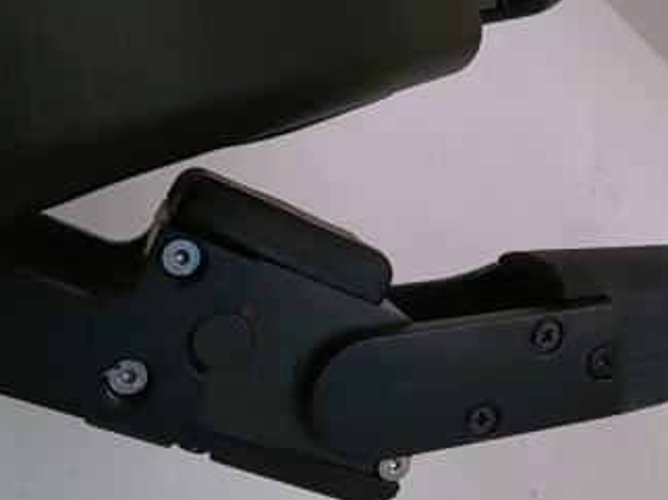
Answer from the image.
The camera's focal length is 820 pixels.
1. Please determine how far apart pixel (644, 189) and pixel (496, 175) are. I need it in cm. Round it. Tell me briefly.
Pixel (496, 175) lies at a distance from pixel (644, 189) of about 9cm.
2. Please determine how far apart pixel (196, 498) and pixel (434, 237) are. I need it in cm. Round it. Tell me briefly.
Pixel (434, 237) lies at a distance from pixel (196, 498) of about 12cm.
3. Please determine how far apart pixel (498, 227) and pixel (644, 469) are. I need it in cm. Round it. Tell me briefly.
Pixel (644, 469) lies at a distance from pixel (498, 227) of about 10cm.
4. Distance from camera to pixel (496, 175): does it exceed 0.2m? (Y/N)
Y.
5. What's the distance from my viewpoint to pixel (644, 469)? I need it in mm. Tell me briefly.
The depth of pixel (644, 469) is 263mm.
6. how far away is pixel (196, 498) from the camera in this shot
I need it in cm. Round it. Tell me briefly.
In this image, the depth of pixel (196, 498) is roughly 18cm.
